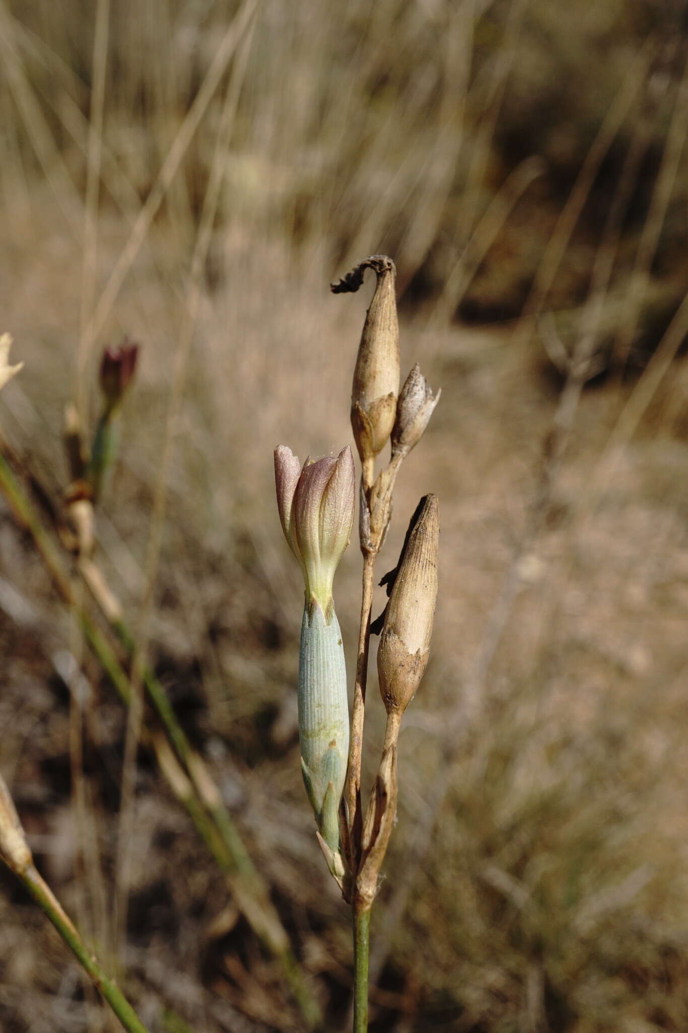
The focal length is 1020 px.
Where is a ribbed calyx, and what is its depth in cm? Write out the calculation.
Pixel: (323, 719)
Endpoints: (317, 604), (333, 851)
Apparent span = sqrt((333 - 317)**2 + (851 - 604)**2) = 248 px
Real span ~ 2.6 cm
Distance = focal length * real span / apparent span = 1020 * 2.6 / 248 = 10.7 cm
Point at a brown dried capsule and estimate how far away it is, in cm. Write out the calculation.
Pixel: (411, 611)
Endpoints: (392, 712), (429, 495)
Apparent span = sqrt((429 - 392)**2 + (712 - 495)**2) = 220 px
Real span ~ 2.2 cm
Distance = focal length * real span / apparent span = 1020 * 2.2 / 220 = 10.2 cm
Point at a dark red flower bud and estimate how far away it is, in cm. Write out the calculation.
Pixel: (118, 371)
Endpoints: (108, 404), (127, 338)
Apparent span = sqrt((127 - 108)**2 + (404 - 338)**2) = 69 px
Real span ~ 1.0 cm
Distance = focal length * real span / apparent span = 1020 * 1.0 / 69 = 14.8 cm
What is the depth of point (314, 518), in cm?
10.4
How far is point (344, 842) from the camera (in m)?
0.106
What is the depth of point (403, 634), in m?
0.102
